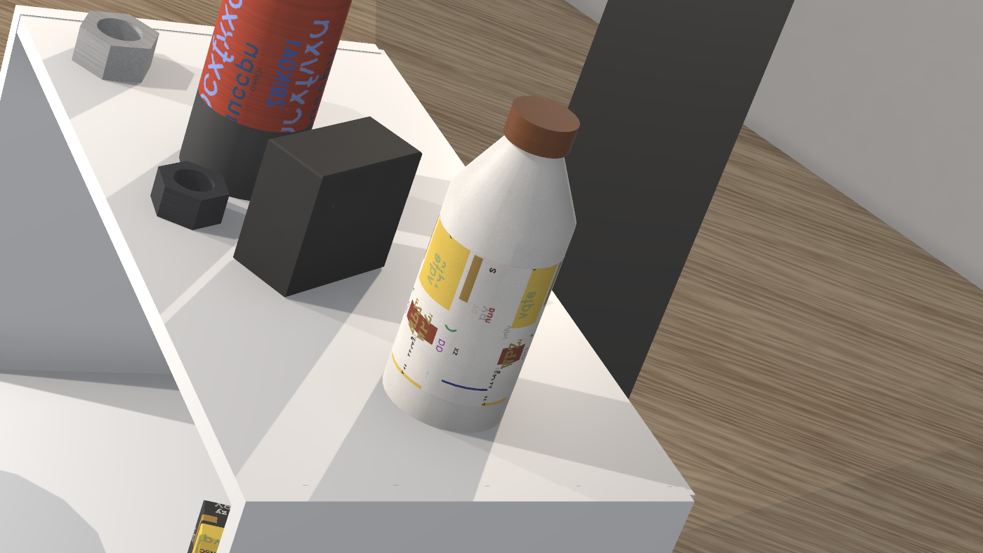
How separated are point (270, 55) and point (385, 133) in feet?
0.219

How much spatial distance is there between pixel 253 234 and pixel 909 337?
3.041 meters

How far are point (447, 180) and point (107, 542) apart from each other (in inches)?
10.80

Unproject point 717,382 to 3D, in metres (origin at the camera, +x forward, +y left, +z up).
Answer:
(3.603, -0.366, -0.171)

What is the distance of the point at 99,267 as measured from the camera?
4.313ft

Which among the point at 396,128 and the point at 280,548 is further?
the point at 396,128

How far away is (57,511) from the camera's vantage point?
48.52 inches

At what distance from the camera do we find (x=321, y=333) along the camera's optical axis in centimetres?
102.1

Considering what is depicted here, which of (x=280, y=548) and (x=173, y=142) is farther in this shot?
(x=173, y=142)

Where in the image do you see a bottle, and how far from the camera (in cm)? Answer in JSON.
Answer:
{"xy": [486, 274], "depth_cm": 94.6}

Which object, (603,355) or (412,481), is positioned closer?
(412,481)

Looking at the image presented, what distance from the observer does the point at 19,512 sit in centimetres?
122.1

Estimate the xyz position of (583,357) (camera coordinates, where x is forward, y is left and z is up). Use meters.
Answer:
(1.077, -0.045, -0.039)

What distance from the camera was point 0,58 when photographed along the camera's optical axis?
12.391 feet

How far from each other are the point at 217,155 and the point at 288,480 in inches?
9.24

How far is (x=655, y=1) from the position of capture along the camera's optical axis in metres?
2.313

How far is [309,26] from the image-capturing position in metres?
1.061

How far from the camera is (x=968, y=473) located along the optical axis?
3605 millimetres
